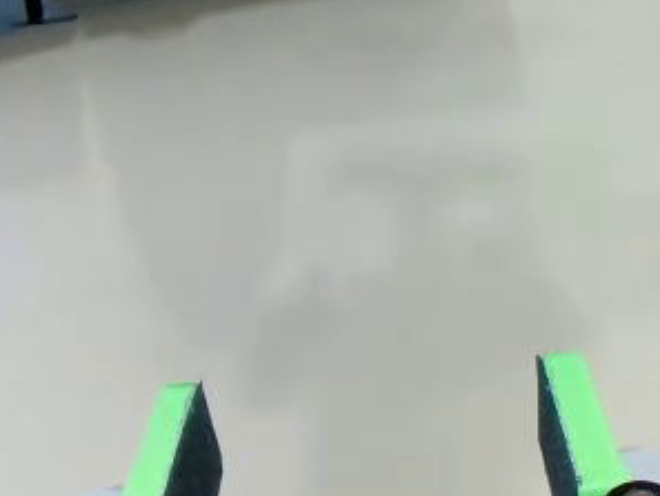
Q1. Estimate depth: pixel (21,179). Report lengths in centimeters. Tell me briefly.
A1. From where the picture was taken, pixel (21,179) is about 41.0 centimeters away.

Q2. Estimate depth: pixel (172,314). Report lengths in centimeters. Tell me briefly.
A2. From where the picture was taken, pixel (172,314) is about 40.4 centimeters away.

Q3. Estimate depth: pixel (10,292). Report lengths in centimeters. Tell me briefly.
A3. From where the picture was taken, pixel (10,292) is about 41.2 centimeters away.

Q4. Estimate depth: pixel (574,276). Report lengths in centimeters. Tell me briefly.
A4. From where the picture was taken, pixel (574,276) is about 38.4 centimeters away.

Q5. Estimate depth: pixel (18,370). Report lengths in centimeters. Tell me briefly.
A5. From where the picture was taken, pixel (18,370) is about 41.3 centimeters away.

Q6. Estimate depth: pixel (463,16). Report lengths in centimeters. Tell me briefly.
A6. From where the picture was taken, pixel (463,16) is about 38.6 centimeters away.

